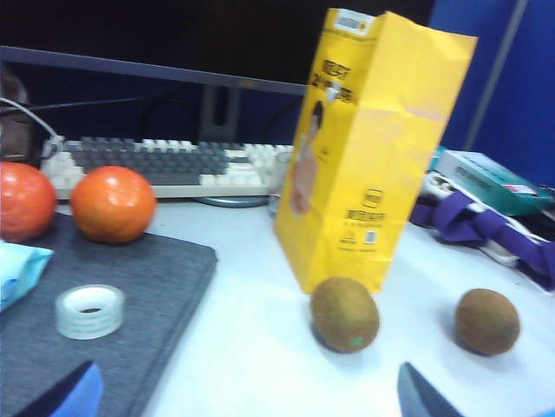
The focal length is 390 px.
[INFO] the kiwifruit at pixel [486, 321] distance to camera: 15 in
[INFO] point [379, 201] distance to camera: 16 in
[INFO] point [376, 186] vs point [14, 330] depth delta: 4 in
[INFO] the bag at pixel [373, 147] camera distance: 14 in
